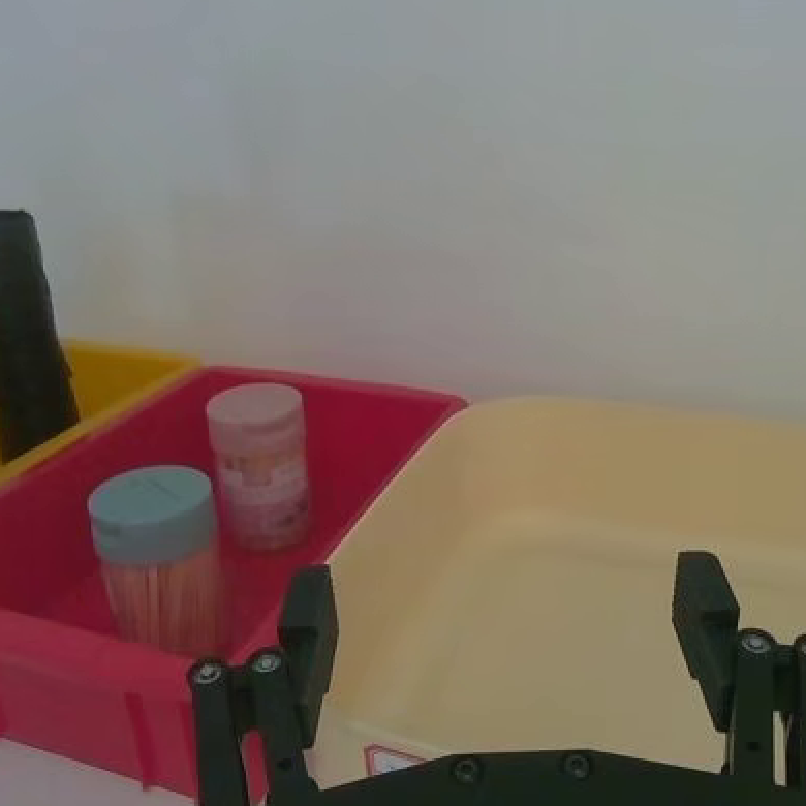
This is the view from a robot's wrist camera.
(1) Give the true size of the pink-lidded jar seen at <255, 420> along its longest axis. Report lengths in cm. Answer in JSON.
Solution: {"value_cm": 9}
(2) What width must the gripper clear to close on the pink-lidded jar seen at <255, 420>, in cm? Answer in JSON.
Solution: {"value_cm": 4}
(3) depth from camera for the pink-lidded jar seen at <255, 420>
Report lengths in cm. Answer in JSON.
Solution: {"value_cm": 41}
